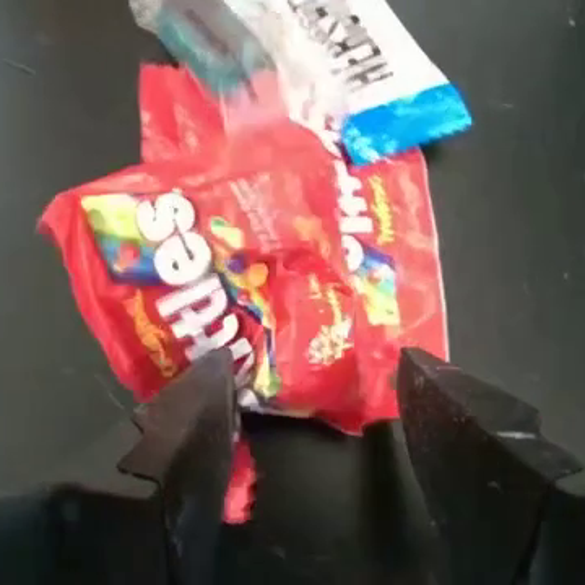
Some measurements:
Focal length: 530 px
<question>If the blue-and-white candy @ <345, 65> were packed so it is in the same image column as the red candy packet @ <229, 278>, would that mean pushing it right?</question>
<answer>no</answer>
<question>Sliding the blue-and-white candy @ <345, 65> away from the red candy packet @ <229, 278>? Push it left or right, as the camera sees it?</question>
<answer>right</answer>
